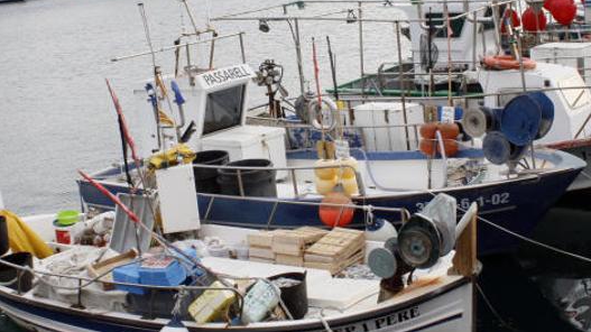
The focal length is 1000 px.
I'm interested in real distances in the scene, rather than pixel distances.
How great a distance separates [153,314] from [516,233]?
5999 mm

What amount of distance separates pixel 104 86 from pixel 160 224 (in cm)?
2589

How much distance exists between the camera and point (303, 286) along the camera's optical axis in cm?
1178

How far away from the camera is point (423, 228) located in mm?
10687

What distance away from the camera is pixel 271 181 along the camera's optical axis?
15.5m

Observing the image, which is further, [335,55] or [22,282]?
[335,55]

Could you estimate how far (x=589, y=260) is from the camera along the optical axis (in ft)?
50.8

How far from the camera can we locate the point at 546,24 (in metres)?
25.6

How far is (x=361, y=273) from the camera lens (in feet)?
42.5

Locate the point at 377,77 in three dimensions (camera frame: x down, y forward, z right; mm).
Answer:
(-2002, 22780, 1862)

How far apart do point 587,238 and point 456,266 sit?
7.12 m

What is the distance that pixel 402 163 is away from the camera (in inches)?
662

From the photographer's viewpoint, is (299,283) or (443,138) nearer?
(299,283)

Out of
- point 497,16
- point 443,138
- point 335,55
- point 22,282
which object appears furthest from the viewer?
point 335,55

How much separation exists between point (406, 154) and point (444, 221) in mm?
6107

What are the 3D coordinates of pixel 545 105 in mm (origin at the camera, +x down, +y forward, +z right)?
(-891, 14892, 3713)

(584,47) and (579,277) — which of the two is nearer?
(579,277)

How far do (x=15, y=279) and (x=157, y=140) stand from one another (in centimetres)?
404

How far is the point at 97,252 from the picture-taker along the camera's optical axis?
1444 centimetres

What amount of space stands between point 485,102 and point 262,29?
452cm

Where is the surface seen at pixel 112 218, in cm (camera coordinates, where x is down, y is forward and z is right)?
(81, 1563, -284)

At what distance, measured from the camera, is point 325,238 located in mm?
13445

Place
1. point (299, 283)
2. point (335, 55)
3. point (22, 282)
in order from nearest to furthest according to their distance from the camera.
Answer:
point (299, 283) → point (22, 282) → point (335, 55)
